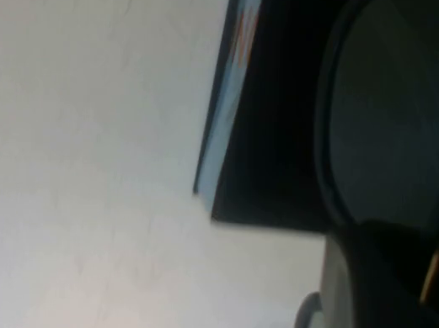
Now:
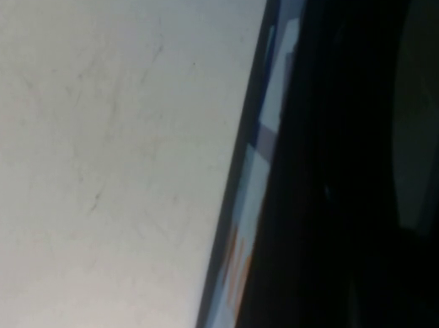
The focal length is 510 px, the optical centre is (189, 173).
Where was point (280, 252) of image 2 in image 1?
[279, 20]
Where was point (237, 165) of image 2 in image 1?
out of view
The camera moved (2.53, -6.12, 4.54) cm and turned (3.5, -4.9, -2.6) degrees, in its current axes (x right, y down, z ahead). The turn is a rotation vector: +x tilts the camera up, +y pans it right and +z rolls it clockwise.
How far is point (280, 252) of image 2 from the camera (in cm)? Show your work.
In image 1: (279, 20)
Lens distortion: small
Corrected for the turn = (279, 20) rotated by (-3.5, 4.9, 2.6) degrees = (329, 56)
Parallax in y = 56 - 252 = -196 px
Pixels from centre = 56 - 173 = -117 px
Depth = (focal length * move down - pixels from centre * move ahead) / parallax = (510 * (-6.12) - (-117) * 4.54) / (-196) = (-3121.2 - (-531.18)) / (-196) = -2590.02 / (-196) = 13.2 cm
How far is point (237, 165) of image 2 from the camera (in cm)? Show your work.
In image 1: out of view, so can't triangulate
Depth by eye ~ 16.2 cm
